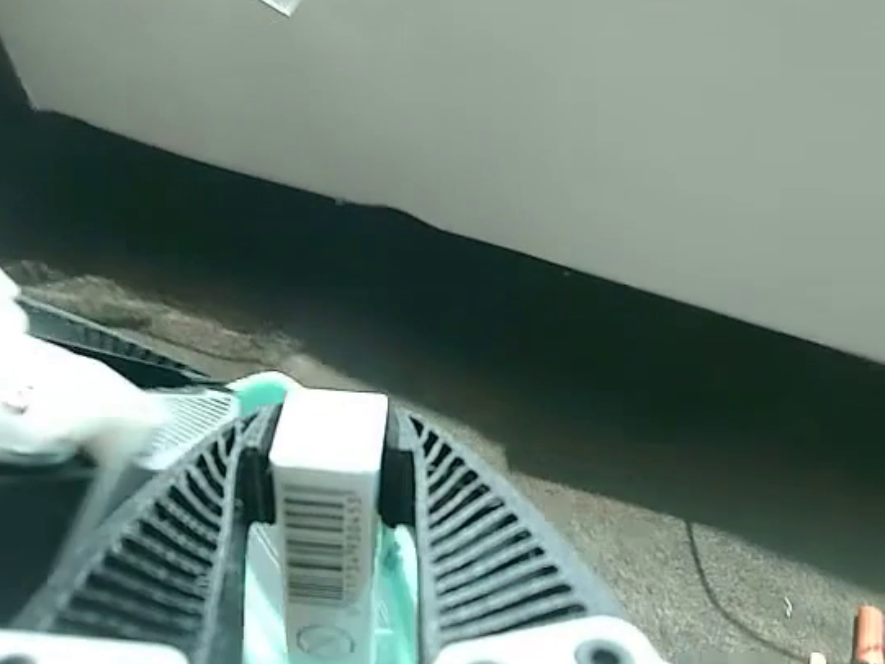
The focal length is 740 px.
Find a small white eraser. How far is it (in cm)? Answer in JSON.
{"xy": [326, 450], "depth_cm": 12.1}
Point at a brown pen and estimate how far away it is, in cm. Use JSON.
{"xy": [869, 659], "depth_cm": 30.3}
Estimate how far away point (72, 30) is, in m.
0.614
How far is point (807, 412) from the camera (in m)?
0.392
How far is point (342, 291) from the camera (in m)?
0.509
